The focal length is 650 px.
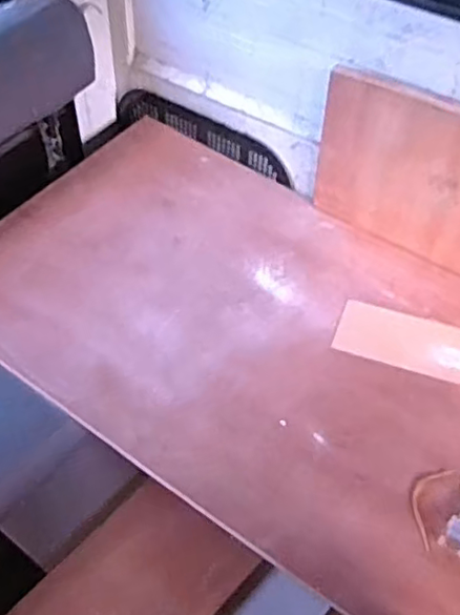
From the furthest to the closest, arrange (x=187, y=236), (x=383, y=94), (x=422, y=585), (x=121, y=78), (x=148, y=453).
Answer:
(x=121, y=78) → (x=187, y=236) → (x=383, y=94) → (x=148, y=453) → (x=422, y=585)

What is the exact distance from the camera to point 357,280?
1.03m

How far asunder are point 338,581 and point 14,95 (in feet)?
2.82

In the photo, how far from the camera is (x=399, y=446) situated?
0.82 meters

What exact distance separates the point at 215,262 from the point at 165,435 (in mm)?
322

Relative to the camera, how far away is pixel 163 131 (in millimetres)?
1196

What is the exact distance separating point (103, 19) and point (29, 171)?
0.27 m

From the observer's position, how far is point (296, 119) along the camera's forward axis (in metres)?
1.07

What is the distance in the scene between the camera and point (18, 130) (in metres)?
1.08

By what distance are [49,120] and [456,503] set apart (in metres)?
0.87

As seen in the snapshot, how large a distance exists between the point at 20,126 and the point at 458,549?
2.942 ft

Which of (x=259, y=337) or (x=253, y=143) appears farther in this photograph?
(x=253, y=143)

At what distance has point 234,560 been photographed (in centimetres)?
81.8

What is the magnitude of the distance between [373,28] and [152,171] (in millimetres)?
405

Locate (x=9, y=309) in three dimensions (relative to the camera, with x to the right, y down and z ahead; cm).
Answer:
(-32.1, 0.3, 92.6)

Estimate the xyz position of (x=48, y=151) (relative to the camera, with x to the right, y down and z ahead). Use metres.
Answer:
(-0.315, -0.264, 1.146)

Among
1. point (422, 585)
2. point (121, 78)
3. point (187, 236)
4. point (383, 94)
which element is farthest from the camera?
point (121, 78)

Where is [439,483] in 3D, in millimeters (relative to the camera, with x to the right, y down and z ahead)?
(251, 212, 776)

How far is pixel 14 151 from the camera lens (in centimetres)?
108.6

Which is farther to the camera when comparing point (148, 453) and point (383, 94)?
point (383, 94)

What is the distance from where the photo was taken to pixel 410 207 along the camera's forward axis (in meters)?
1.00

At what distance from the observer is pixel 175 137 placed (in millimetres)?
1192

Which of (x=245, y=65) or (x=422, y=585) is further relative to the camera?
(x=245, y=65)
